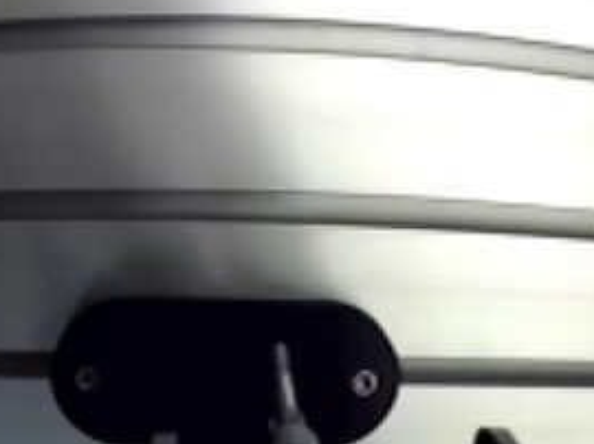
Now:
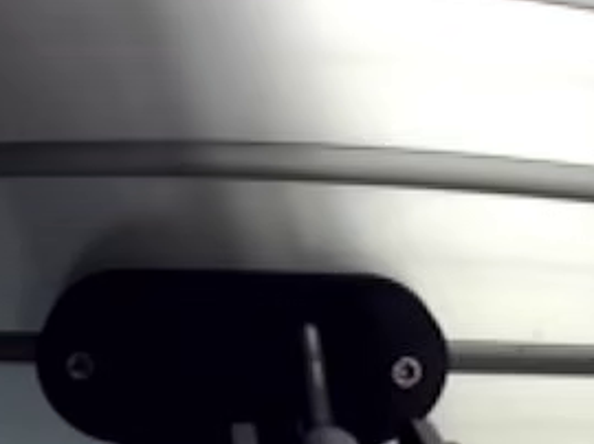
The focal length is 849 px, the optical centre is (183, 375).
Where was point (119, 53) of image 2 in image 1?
[122, 116]
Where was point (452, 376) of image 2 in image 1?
[403, 387]
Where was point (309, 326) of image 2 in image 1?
[280, 345]
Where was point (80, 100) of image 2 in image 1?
[89, 155]
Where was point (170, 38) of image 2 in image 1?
[164, 103]
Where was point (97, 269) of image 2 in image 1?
[103, 297]
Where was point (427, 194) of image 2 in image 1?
[382, 232]
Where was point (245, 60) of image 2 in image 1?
[227, 121]
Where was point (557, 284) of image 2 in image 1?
[497, 307]
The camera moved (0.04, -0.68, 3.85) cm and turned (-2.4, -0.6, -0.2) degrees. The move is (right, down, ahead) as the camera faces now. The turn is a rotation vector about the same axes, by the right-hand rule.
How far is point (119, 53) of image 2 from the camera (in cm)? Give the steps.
Same point in image 1: (122, 116)
Lens distortion: too large to triangulate
Estimated depth ≈ 18.6 cm
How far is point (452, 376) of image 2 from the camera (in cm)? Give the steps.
Same point in image 1: (403, 387)
Lens distortion: too large to triangulate
Estimated depth ≈ 22.0 cm
